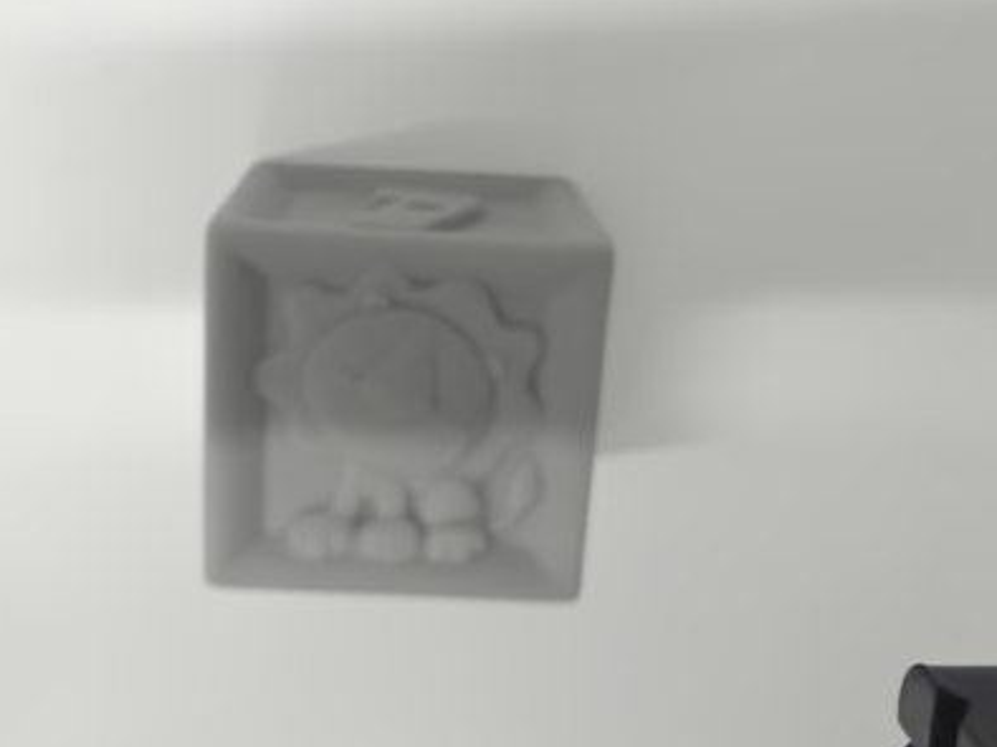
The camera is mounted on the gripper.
Does the grey block at (x=408, y=322) surpass 0.1 meters in width? Answer yes or no.
=> No
What distance is the grey block at (x=408, y=322) from the camera at? Give it in metres.
=> 0.175 meters
